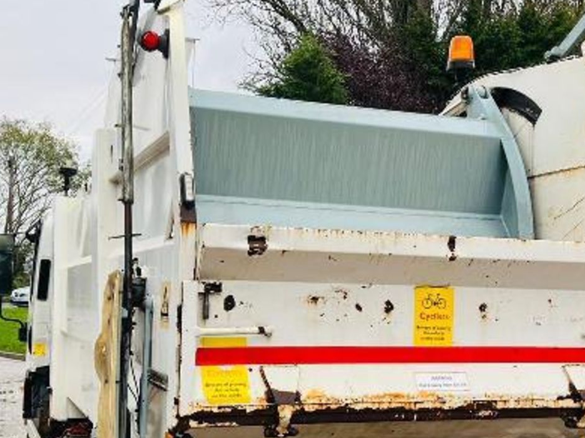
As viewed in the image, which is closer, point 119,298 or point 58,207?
point 119,298

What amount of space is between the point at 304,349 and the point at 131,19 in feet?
4.84

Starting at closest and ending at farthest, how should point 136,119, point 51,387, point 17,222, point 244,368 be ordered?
point 244,368 < point 136,119 < point 51,387 < point 17,222

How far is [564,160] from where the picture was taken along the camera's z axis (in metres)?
4.12

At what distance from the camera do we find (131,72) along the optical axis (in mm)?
3740

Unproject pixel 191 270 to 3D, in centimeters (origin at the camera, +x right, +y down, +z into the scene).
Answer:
(-32, 16, 304)

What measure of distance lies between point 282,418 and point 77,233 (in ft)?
8.47

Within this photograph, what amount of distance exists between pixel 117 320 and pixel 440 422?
1171mm

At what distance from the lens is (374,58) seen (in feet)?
56.7

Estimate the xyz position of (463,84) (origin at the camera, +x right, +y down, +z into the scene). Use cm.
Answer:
(92, -72, 521)

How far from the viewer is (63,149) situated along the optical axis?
136 feet

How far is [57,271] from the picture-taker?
5.65 metres

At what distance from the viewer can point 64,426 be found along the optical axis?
542 centimetres

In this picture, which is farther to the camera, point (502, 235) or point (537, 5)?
point (537, 5)

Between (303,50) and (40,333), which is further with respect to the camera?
(303,50)

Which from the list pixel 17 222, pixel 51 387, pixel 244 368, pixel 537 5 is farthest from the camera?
pixel 17 222

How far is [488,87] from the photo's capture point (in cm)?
459

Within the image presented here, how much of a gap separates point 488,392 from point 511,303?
0.34 m

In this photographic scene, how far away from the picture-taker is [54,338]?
18.5 feet

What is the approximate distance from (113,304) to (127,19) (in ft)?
3.78

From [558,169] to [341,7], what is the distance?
15933 millimetres

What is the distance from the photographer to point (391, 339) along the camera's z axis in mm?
3307

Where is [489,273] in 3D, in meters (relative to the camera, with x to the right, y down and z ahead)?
(0.69, 0.19, 3.39)
